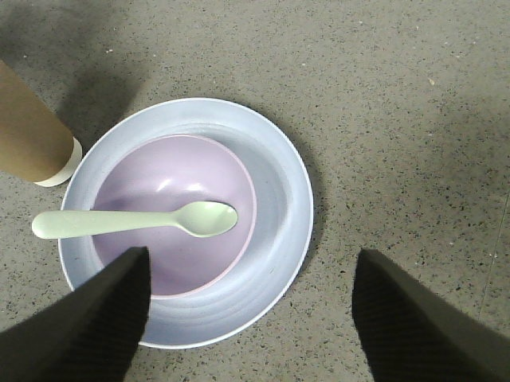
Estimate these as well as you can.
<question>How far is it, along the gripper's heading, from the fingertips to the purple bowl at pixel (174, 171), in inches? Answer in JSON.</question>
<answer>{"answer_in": 9.2}</answer>
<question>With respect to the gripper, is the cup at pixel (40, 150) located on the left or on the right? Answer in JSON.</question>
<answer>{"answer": "left"}</answer>
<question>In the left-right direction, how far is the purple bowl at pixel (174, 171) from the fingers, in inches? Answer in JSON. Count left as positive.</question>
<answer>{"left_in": 2.8}</answer>
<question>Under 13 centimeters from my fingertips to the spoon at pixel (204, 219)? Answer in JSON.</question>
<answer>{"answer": false}</answer>
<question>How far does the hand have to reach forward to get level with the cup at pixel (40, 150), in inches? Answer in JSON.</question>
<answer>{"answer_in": 9.0}</answer>
